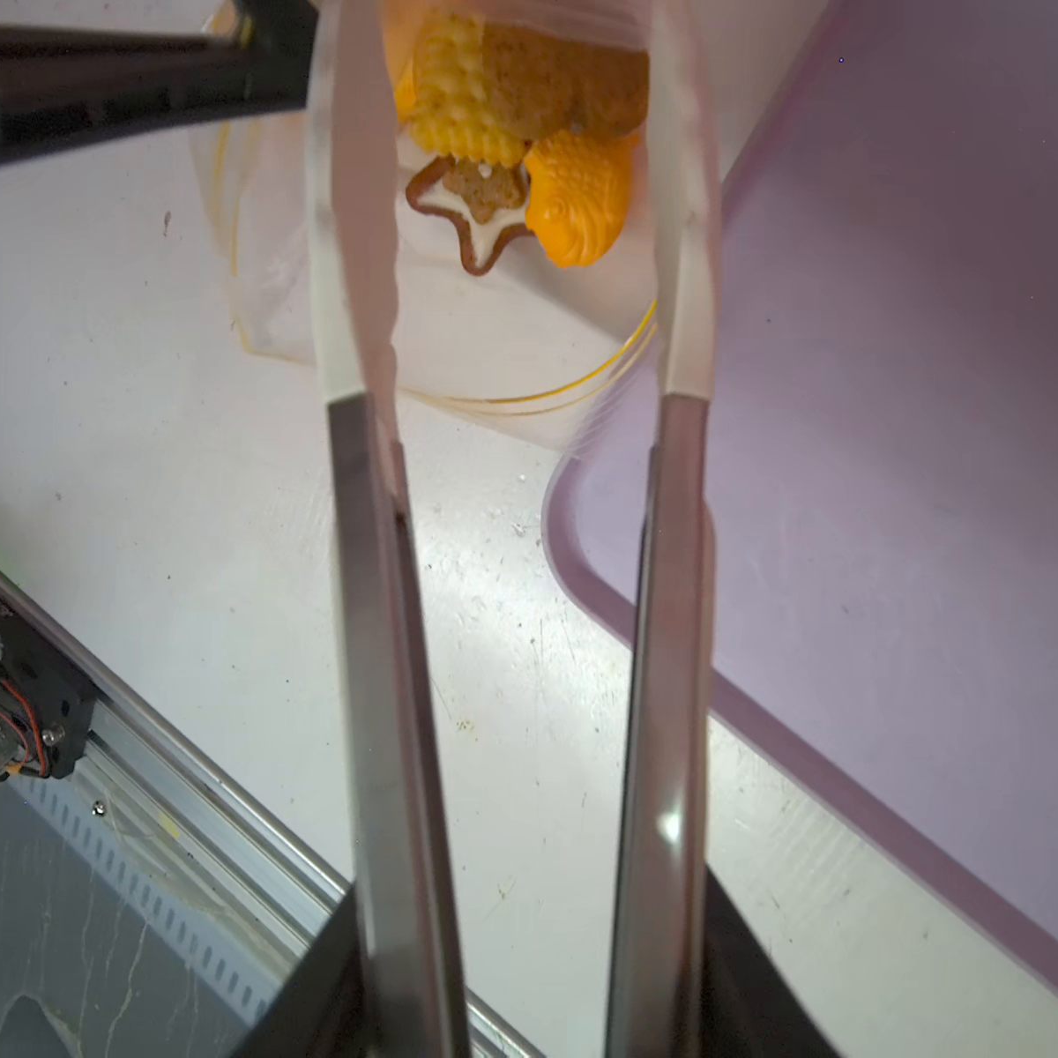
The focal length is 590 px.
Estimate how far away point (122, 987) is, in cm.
38.9
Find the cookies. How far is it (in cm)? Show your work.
Pixel: (583, 212)
Opposite edges: (529, 201), (631, 198)
Apparent size = sqrt((631 - 529)**2 + (201 - 198)**2) = 102 px
Actual size ~ 3.3 cm
Distance from the camera = focal length * actual size / apparent size = 590 * 3.3 / 102 = 19.1 cm
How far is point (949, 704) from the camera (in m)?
0.196
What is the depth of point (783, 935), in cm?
23.0
